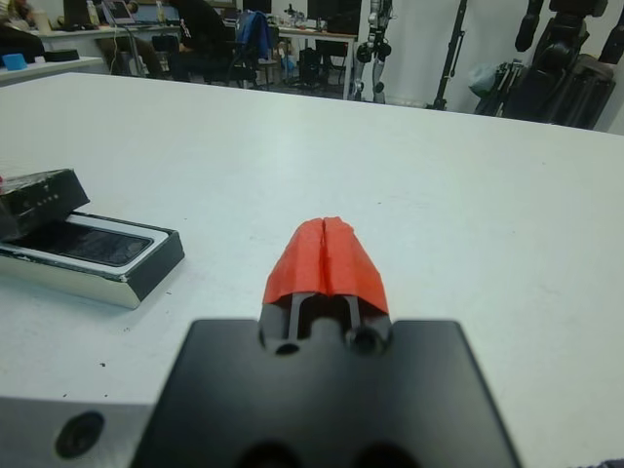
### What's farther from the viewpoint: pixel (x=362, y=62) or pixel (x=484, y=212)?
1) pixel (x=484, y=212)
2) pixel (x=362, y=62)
2

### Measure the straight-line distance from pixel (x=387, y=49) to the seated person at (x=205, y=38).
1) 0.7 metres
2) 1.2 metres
2

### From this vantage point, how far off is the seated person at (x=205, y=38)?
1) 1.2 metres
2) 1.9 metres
2

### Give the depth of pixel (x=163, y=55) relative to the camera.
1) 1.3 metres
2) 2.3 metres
2

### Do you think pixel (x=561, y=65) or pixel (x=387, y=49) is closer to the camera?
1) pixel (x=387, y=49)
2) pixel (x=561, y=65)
2

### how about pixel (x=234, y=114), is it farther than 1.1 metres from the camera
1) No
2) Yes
1

